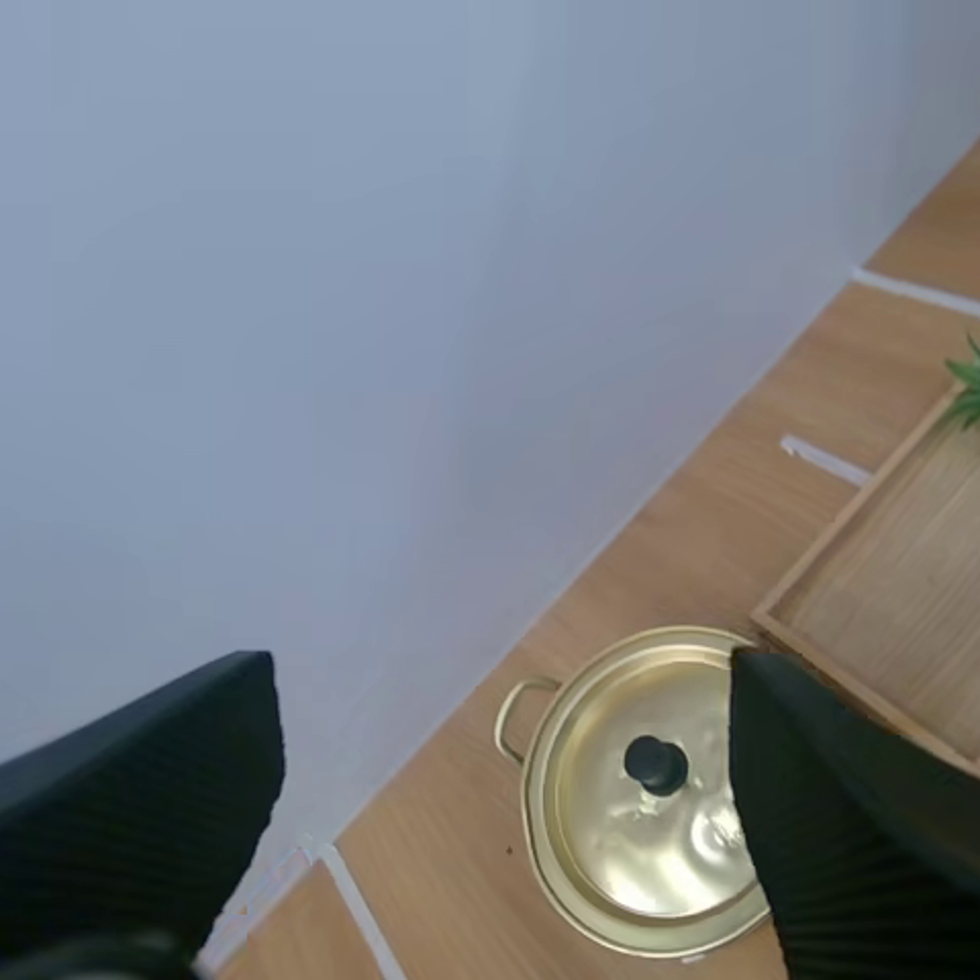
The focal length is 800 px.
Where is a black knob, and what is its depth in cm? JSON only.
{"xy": [658, 764], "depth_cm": 39.5}
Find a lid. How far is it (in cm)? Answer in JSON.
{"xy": [629, 815], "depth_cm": 41.3}
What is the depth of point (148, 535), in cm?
40.5
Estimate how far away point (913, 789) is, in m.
0.070
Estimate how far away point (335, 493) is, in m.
0.461
